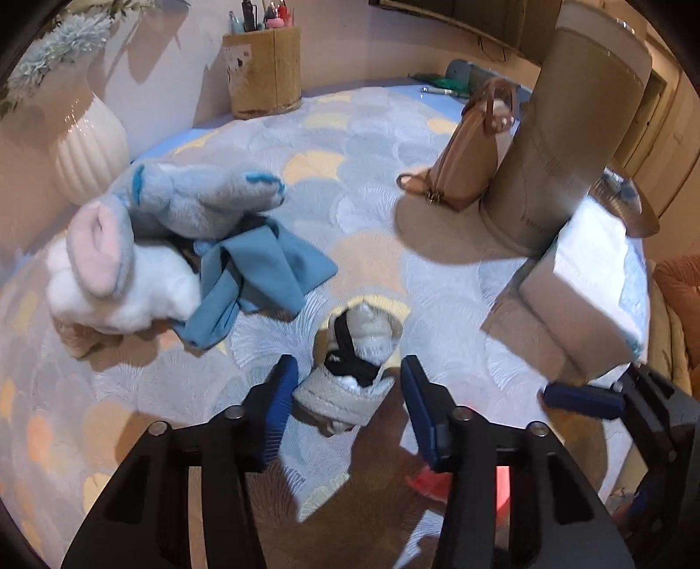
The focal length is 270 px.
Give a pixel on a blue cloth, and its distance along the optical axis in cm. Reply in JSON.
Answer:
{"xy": [258, 272], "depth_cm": 12.1}

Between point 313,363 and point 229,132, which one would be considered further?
point 229,132

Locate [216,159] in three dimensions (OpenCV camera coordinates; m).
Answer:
(-0.120, -0.123, 0.206)

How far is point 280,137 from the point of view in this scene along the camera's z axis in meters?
0.23

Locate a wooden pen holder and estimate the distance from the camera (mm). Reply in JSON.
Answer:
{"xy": [267, 70], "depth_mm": 210}

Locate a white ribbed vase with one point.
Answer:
(88, 149)

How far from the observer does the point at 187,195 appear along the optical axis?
0.338 feet

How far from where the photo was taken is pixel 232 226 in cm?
12.2

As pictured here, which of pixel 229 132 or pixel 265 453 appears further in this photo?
pixel 229 132

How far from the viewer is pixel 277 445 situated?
8.2cm

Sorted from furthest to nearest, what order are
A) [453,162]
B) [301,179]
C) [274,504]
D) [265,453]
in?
[301,179]
[453,162]
[274,504]
[265,453]

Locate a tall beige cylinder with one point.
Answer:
(565, 131)

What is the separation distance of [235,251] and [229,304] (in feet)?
0.09

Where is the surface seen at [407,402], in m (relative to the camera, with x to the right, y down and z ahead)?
(0.025, 0.046, 0.104)

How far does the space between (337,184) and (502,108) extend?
143 millimetres

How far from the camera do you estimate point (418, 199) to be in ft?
0.62

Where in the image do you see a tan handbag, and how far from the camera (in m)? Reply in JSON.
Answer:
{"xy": [468, 149], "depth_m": 0.149}

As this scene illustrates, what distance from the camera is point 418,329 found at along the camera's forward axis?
0.456 ft

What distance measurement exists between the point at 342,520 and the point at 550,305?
0.535 ft

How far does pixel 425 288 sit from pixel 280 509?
140 mm

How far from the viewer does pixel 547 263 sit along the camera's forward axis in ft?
0.38

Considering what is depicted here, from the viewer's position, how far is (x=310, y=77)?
324mm
